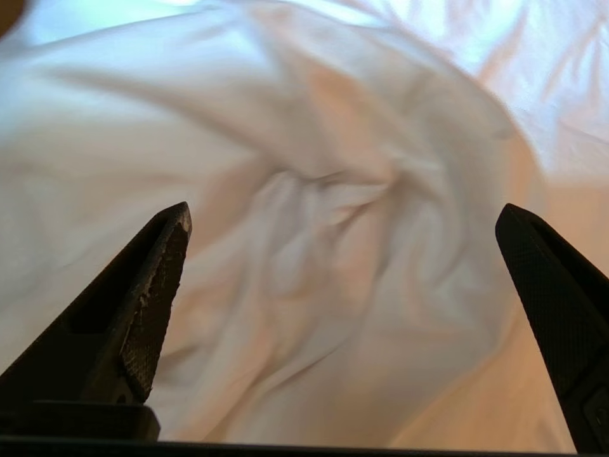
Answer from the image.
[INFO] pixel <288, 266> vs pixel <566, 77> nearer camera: pixel <288, 266>
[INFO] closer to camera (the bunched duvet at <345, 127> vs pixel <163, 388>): pixel <163, 388>
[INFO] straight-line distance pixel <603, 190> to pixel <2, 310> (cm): 58
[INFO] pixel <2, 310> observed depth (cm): 21
